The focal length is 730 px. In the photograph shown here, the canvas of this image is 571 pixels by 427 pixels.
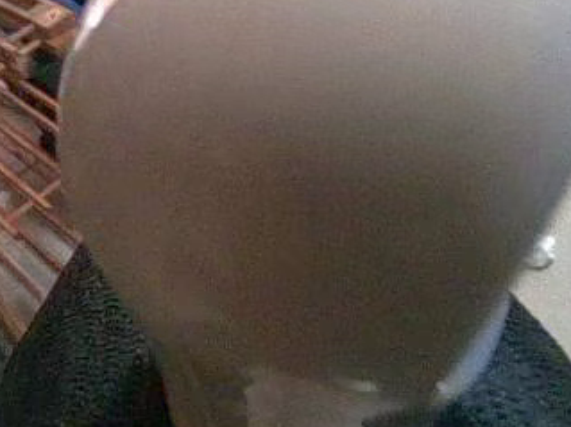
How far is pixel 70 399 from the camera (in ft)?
0.20

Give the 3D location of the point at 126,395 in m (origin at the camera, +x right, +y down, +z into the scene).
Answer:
(-0.013, 0.015, 0.061)

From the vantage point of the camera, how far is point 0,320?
778mm

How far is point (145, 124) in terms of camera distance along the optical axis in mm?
55

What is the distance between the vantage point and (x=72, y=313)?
6.7 centimetres

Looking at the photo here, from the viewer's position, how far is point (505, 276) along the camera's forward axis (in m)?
0.07

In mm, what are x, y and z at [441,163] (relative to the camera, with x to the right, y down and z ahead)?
(11, -4, 54)

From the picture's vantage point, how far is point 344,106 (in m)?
0.05

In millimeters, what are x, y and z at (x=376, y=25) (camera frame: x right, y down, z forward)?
(6, -13, 51)

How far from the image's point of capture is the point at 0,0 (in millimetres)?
730

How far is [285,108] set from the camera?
0.168 feet

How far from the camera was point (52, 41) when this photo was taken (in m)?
0.69

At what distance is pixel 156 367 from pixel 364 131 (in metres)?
0.03
